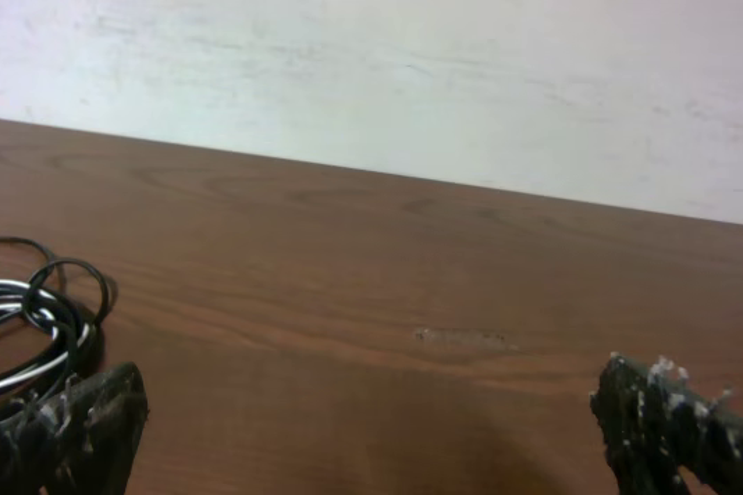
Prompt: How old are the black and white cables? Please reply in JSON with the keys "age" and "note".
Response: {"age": null, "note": "The photo can't show how old the cables are."}

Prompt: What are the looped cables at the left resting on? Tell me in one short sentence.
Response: The cables are resting on a brown wood-grain surface.

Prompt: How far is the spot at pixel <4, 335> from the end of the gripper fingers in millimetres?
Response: I'd put it at 330 mm.

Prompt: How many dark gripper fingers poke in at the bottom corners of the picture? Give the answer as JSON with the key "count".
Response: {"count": 2}

